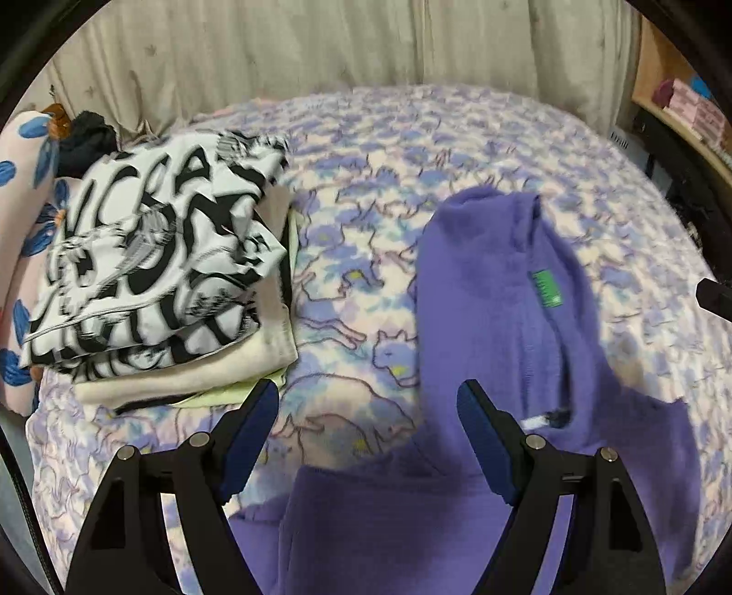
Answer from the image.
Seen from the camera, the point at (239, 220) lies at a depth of 18.0cm.
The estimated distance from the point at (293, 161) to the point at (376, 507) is 50.0cm.
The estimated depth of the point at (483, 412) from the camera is 8.6cm.
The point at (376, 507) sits 16.2cm from the camera.
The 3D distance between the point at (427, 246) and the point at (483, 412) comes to 22.0cm.
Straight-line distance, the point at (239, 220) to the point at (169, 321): 8.7cm.
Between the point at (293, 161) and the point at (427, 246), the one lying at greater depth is the point at (293, 161).
